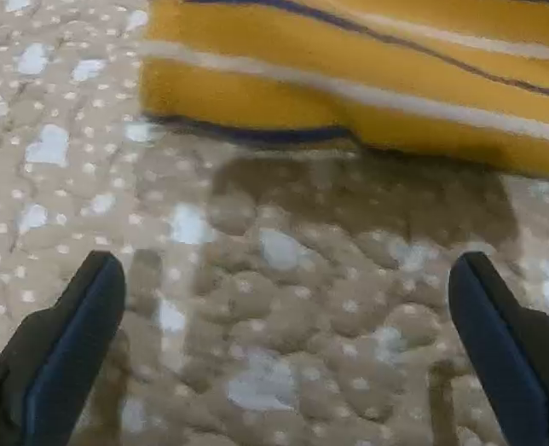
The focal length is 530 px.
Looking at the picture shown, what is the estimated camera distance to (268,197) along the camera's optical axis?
15.3 cm

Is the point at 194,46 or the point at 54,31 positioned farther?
the point at 54,31

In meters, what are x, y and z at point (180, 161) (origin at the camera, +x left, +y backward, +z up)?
(0.029, -0.159, 0.018)

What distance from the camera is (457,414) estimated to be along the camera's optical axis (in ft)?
0.414

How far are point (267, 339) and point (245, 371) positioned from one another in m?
0.010

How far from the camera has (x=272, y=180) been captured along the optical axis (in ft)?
0.513

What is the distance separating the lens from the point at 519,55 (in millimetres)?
151

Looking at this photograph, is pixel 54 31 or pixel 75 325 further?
pixel 54 31

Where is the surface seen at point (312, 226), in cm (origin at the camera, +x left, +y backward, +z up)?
(-1.1, -15.0, -0.1)

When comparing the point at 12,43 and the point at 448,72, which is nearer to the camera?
the point at 448,72

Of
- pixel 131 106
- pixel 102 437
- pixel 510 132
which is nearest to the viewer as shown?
pixel 102 437

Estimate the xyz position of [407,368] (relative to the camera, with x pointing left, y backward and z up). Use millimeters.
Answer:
(-34, -132, -39)

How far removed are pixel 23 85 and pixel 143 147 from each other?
0.059 metres

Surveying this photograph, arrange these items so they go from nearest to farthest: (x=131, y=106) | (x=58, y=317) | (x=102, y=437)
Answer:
(x=58, y=317) → (x=102, y=437) → (x=131, y=106)

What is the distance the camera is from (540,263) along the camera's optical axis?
0.476 ft

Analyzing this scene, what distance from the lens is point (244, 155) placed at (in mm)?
160

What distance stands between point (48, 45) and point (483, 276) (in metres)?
0.175

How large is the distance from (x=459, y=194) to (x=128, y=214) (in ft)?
0.328

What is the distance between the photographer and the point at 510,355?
3.30 inches

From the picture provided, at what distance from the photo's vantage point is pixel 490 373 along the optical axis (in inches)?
3.60

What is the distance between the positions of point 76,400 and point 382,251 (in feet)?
0.302

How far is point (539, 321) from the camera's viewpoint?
3.45 inches

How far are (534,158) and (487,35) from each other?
1.70 inches
